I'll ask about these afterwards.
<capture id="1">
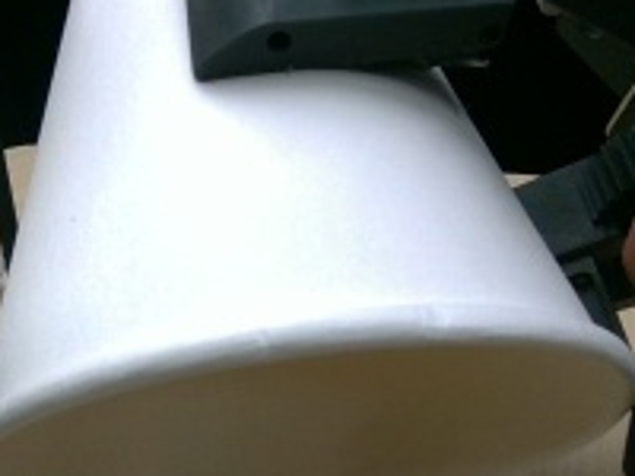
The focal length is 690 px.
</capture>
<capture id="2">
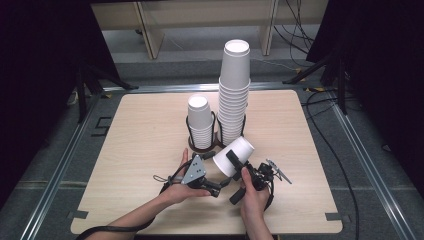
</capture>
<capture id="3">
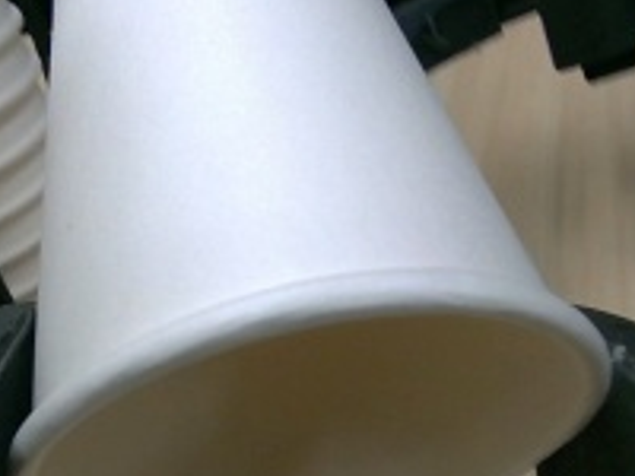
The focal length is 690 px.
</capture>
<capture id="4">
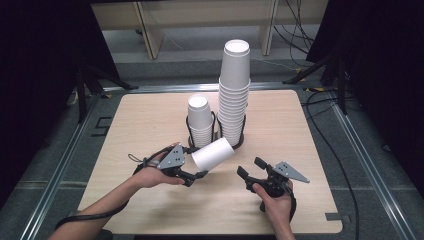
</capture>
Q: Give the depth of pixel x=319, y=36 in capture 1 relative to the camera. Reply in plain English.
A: Judging by eye, pixel x=319, y=36 in capture 1 is 7.4 cm from the camera.
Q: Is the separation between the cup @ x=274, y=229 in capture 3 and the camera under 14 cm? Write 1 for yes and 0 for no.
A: 1
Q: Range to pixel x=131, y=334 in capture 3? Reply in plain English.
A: In camera coordinates, pixel x=131, y=334 in capture 3 has a depth of 5.7 cm.
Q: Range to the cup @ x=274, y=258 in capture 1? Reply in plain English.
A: Along the camera's viewing axis, the cup @ x=274, y=258 in capture 1 is 6.7 cm out.
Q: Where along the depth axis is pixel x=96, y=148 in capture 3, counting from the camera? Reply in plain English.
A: Relative to the camera, pixel x=96, y=148 in capture 3 sits at a depth of 7.6 cm.
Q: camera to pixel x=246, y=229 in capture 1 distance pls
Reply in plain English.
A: The camera sees pixel x=246, y=229 in capture 1 at a depth of 6.9 cm.
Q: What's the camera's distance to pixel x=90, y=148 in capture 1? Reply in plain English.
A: Pixel x=90, y=148 in capture 1 sits 8.5 cm from the camera.
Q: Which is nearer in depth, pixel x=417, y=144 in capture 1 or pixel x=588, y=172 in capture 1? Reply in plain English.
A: Looking at pixel x=417, y=144 in capture 1 and pixel x=588, y=172 in capture 1, the camera sits closer to pixel x=417, y=144 in capture 1.
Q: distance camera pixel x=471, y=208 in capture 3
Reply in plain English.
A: From where the picture was taken, pixel x=471, y=208 in capture 3 is about 7.1 cm away.
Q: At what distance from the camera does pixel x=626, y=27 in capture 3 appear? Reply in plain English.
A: In camera coordinates, pixel x=626, y=27 in capture 3 has a depth of 15.7 cm.
